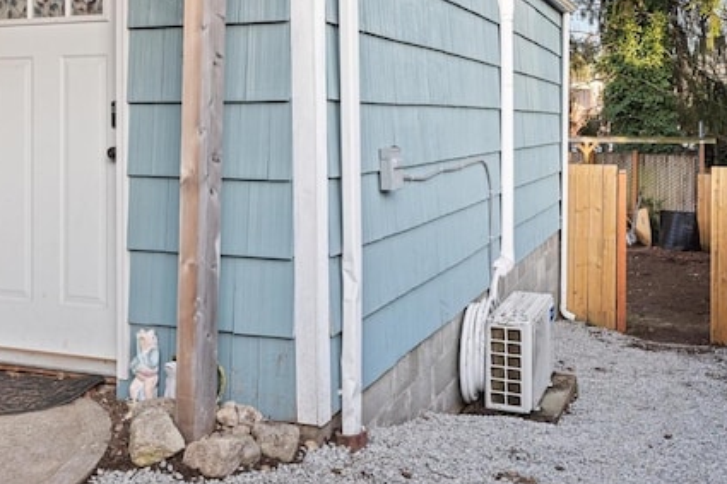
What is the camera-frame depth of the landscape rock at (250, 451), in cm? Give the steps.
Edge pixels: (251, 435), (249, 468)
Actual size across the view ≈ 11.2 cm
Size in the image = sqrt((251 - 249)^2 + (468 - 435)^2) = 33 px
Focal length ≈ 790 px
Depth = focal length * actual size / size in the image = 790 * 11.2 / 33 = 268.1 cm
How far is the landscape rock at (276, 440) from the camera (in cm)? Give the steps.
Edge pixels: (251, 433), (300, 433)
Actual size across the view ≈ 16.9 cm
Size in the image = 300 - 251 = 49 px
Depth = focal length * actual size / size in the image = 790 * 16.9 / 49 = 272.5 cm
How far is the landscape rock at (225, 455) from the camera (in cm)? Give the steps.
Edge pixels: (185, 466), (252, 437)
Actual size across the view ≈ 23.9 cm
Size in the image = sqrt((252 - 185)^2 + (466 - 437)^2) = 73 px
Depth = focal length * actual size / size in the image = 790 * 23.9 / 73 = 258.6 cm
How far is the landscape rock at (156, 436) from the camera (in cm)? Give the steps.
Edge pixels: (129, 457), (180, 431)
Actual size across the view ≈ 19.2 cm
Size in the image = sqrt((180 - 129)^2 + (457 - 431)^2) = 57 px
Depth = focal length * actual size / size in the image = 790 * 19.2 / 57 = 266.1 cm
